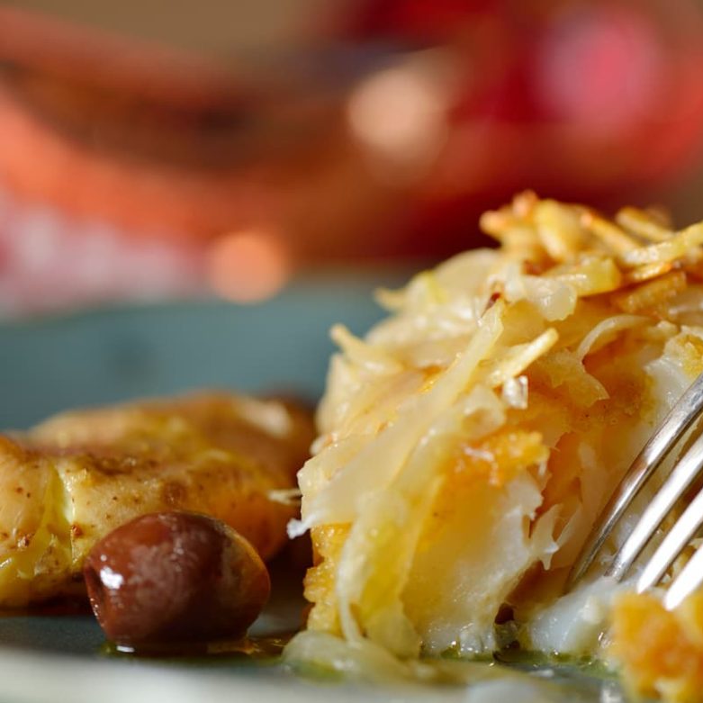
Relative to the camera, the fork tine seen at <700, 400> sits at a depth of 19.7 cm.
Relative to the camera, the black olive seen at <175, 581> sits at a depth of 18.6 cm.
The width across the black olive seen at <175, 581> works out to 1.5 cm.
